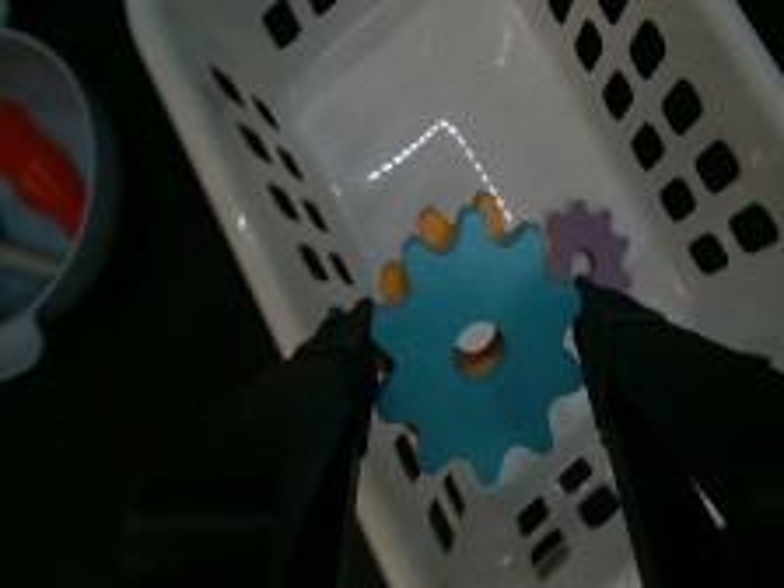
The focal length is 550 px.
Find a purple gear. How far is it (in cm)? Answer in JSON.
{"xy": [575, 236], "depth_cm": 30.4}
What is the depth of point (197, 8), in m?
0.246
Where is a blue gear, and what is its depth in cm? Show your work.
Pixel: (477, 418)
Edge pixels: (379, 346), (561, 346)
Size in the image = 561 − 379 = 182 px
Real size ≈ 4.1 cm
Distance from the camera = focal length × real size ÷ size in the image = 550 × 4.1 ÷ 182 = 12.4 cm
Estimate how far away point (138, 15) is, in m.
0.214
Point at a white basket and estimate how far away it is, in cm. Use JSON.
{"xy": [351, 19], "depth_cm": 32.4}
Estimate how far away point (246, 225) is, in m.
0.204
